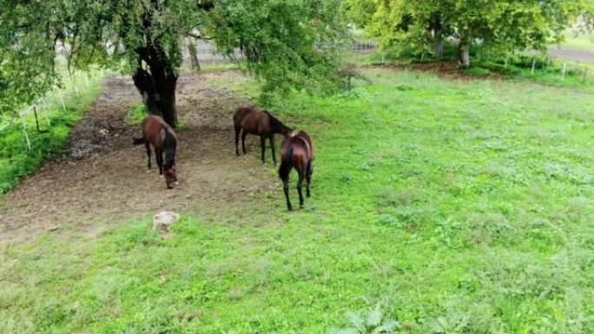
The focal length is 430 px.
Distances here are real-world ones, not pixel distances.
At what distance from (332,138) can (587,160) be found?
5.66 m

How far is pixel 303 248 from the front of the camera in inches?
241

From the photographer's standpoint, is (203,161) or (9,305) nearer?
(9,305)

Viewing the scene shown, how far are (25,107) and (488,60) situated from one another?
1973 centimetres

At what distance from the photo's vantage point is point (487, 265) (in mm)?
5508

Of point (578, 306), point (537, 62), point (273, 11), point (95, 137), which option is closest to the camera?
point (578, 306)

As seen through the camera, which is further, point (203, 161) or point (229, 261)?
point (203, 161)

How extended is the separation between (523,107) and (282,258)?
439 inches

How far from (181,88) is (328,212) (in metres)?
13.3

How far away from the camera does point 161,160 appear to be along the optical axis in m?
9.17

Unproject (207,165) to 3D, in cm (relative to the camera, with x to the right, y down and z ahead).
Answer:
(-204, -4, 979)

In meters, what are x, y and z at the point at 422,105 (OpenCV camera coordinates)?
(4.17, -2.05, 14.33)

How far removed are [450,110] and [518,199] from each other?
260 inches

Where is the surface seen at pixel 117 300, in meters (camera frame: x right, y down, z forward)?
(-2.13, 1.59, 5.13)

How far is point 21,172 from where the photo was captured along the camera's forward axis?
9555 mm

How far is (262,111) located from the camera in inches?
390

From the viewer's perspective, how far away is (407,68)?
21812 millimetres

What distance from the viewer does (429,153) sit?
9.81 metres

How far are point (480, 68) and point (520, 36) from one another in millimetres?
2465

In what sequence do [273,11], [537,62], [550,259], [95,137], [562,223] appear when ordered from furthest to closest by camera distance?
[537,62]
[95,137]
[273,11]
[562,223]
[550,259]

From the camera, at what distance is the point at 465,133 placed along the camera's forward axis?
11320 mm

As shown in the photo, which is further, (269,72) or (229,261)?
(269,72)

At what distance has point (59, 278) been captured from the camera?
568cm
